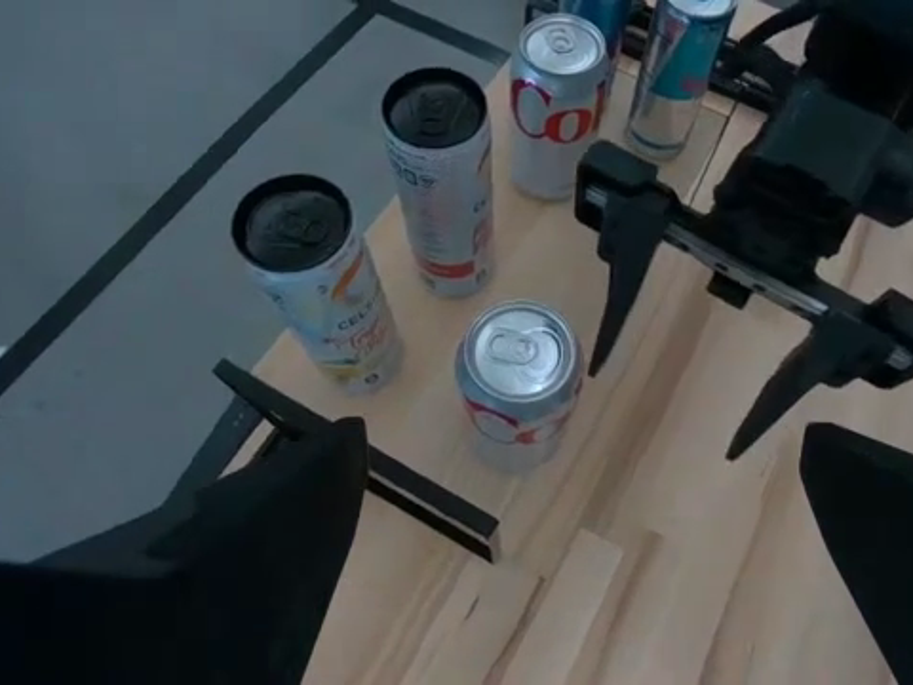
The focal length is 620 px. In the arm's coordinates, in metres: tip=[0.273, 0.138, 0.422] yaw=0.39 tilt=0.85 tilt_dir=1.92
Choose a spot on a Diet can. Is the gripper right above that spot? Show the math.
Diet can: pixel (562, 63)
Spot straight below the gripper: (542, 632)
Error right in the image ≈ 0.005 m
Error up in the image ≈ 0.301 m
Image right, in the arm's axes = (cos(yaw), sin(yaw)) = (cos(0.39), sin(0.39)) = (0.925, 0.380)
Image up, in the arm's axes = (-sin(yaw), cos(yaw)) = (-0.380, 0.925)
Move = error right × image right + error up × image up = 0.005 × (0.925, 0.380) + 0.301 × (-0.380, 0.925) = (-0.110, 0.280) m
New position = tip + move = (0.273, 0.138) + (-0.110, 0.280) = (0.163, 0.418) m
Length of the move = √((-0.110)² + 0.280²) = 0.301 m
Lined up (within 0.02 m)? 0.301 ≥ 0.02, so no
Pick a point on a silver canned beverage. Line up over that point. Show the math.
Silver canned beverage: pixel (659, 105)
Spot straight below the gripper: (542, 632)
Error right in the image ≈ 0.084 m
Error up in the image ≈ 0.351 m
Image right, in the arm's axes = (cos(yaw), sin(yaw)) = (cos(0.39), sin(0.39)) = (0.925, 0.380)
Image up, in the arm's axes = (-sin(yaw), cos(yaw)) = (-0.380, 0.925)
Move = error right × image right + error up × image up = 0.084 × (0.925, 0.380) + 0.351 × (-0.380, 0.925) = (-0.056, 0.357) m
New position = tip + move = (0.273, 0.138) + (-0.056, 0.357) = (0.217, 0.495) m
Length of the move = √((-0.056)² + 0.357²) = 0.361 m
Lined up before moving (within 0.02 m)? 0.361 ≥ 0.02, so no
